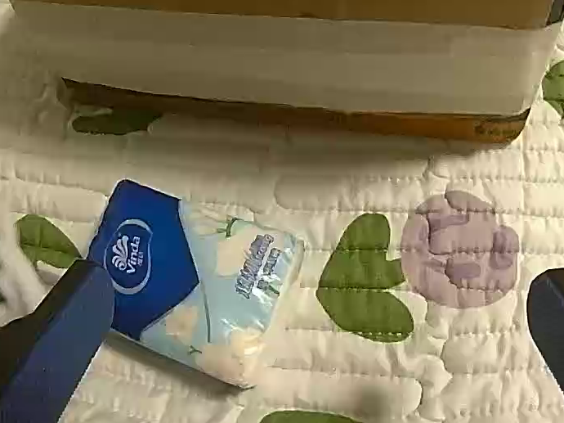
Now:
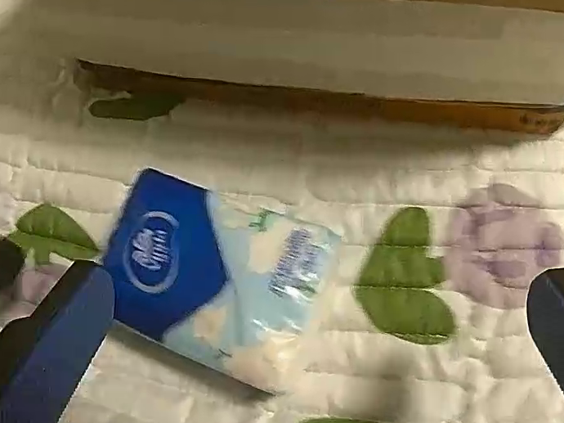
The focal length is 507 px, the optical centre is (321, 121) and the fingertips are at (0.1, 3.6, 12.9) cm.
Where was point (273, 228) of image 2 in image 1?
[239, 234]
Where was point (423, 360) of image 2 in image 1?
[383, 357]
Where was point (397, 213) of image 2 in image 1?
[357, 220]
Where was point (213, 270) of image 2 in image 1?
[185, 273]
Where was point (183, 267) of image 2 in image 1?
[156, 271]
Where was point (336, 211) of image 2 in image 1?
[299, 218]
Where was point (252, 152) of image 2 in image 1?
[222, 164]
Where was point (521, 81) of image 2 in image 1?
[474, 93]
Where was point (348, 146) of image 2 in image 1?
[314, 157]
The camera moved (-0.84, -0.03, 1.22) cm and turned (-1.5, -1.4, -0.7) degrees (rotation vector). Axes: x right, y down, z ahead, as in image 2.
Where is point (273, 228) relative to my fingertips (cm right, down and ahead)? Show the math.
In image 1: (239, 234)
Lens distortion: small
Corrected for the turn = (239, 234) rotated by (1.5, 1.4, 0.7) degrees = (251, 219)
Parallax in x = 251 - 273 = -22 px
Pixels from centre = 251 - 321 = -70 px
Depth = (focal length × move right - pixels from centre × move ahead) / parallax = (507 × (-0.84) - (-70) × 1.22) / (-22) = (-425.88 - (-85.4)) / (-22) = -340.48 / (-22) = 15.5 cm
Right of the camera = (x - centre x) × depth / focal length = (273 - 321) × 15.5 / 507 = -1.5 cm
Down from the camera = (y - centre y) × depth / focal length = (228 - 121) × 15.5 / 507 = 3.3 cm
Offset = (right, down, depth) - fingertips = (-1.5, 3.3, 15.5) - (0.1, 3.6, 12.9) = (-1.6, -0.3, 2.6) cm
Between the fingers? no
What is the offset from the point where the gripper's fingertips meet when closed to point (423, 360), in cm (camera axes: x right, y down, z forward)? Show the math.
In image 1: (383, 357)
Lens distortion: too large to triangulate
Estimated depth ≈ 14.1 cm
Right of the camera ≈ 3.2 cm
Down from the camera ≈ 7.3 cm
Offset = (right, down, depth) - fingertips = (3.2, 7.3, 14.1) - (0.1, 3.6, 12.9) = (3.1, 3.7, 1.2) cm
Between the fingers? no
